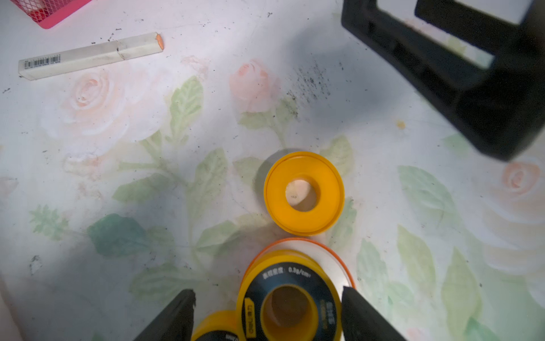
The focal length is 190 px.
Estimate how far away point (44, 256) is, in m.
0.144
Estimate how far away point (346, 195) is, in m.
0.147
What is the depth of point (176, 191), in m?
0.151
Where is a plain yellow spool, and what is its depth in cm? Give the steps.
Position in the image: (307, 166)
Edges: (264, 193), (344, 193)
Apparent span = 344 − 264 = 80 px
Actual span ≈ 5.5 cm
Depth = focal length × actual span / apparent span = 190 × 5.5 / 80 = 13.1 cm
